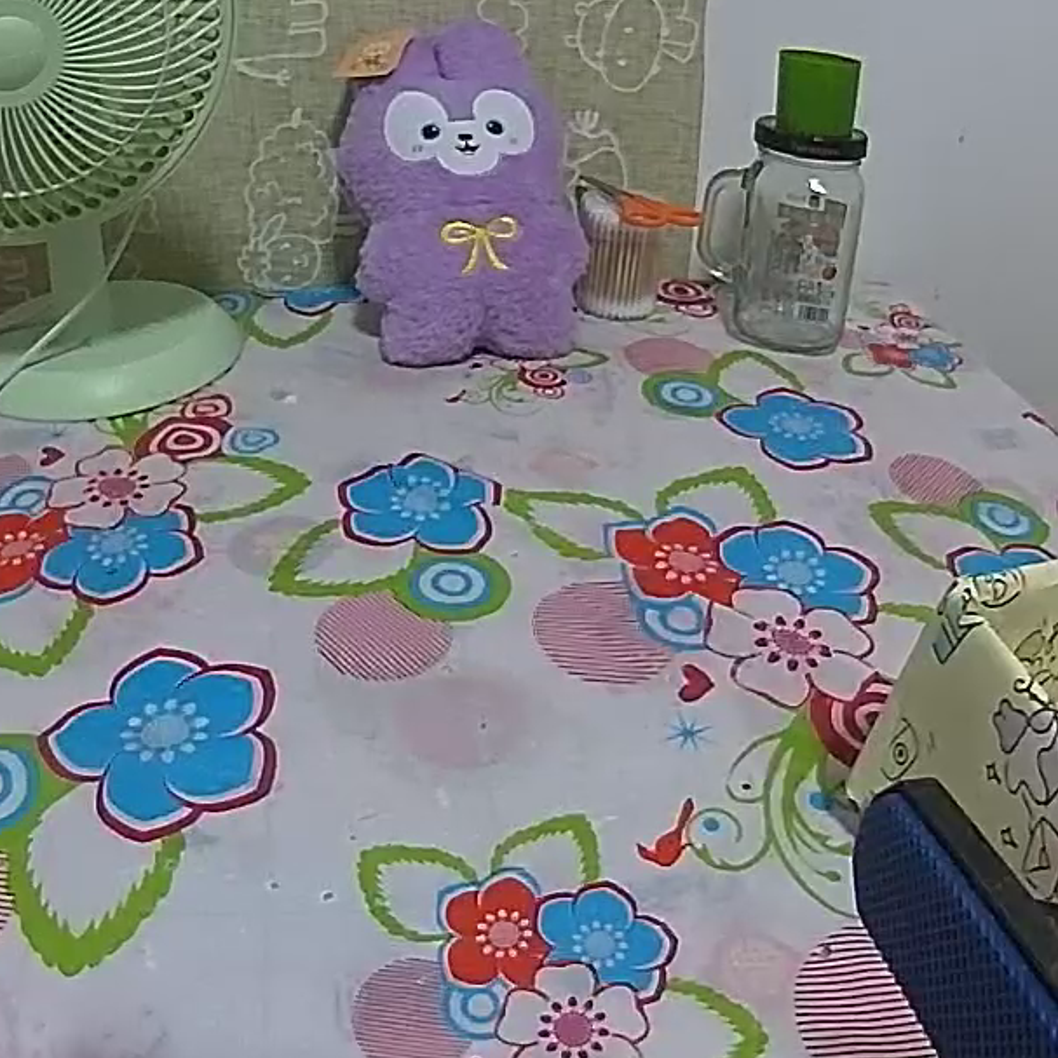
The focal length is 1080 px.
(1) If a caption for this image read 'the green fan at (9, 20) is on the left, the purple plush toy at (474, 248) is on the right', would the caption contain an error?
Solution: No
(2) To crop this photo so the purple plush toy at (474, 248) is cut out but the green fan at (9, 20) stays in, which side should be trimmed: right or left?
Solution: Right
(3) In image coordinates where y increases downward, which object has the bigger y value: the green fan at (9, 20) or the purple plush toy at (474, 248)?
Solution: The purple plush toy
